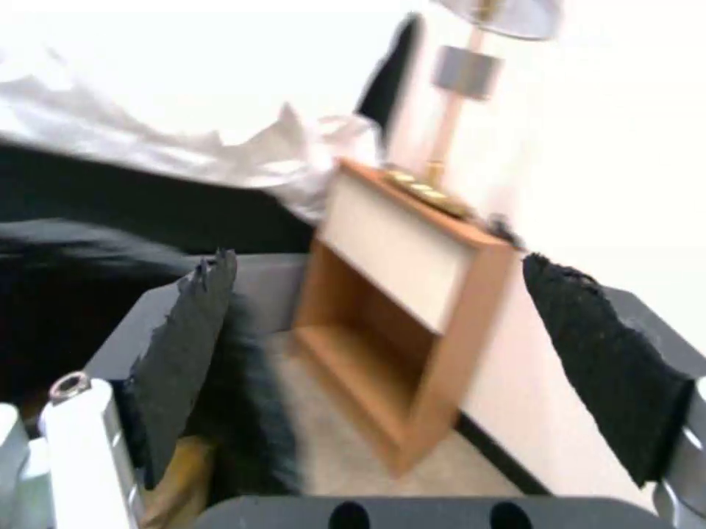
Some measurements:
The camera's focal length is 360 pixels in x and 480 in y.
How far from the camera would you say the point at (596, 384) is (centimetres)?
9.2cm
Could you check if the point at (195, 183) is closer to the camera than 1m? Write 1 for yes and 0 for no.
1
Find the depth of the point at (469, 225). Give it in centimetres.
82.1cm
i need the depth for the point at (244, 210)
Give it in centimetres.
85.9cm
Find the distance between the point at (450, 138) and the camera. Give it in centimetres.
105.5cm
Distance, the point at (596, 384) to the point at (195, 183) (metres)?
0.774m
